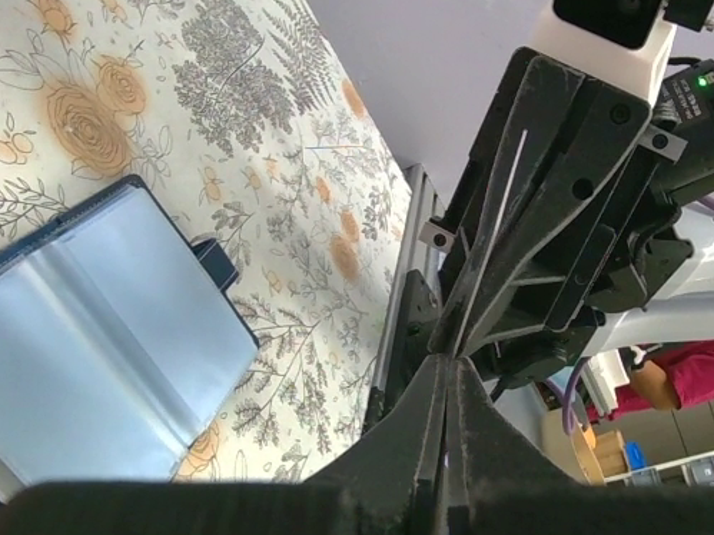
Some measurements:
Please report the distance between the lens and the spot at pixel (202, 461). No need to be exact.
Close to 28 centimetres.
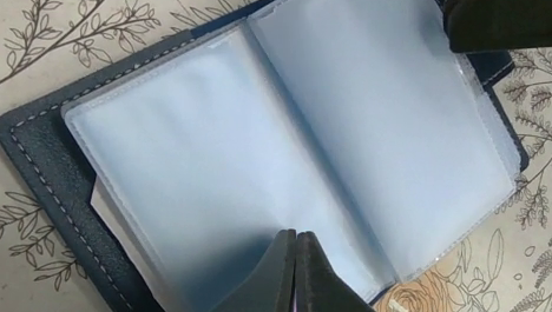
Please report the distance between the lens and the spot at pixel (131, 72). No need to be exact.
Close to 14 centimetres.
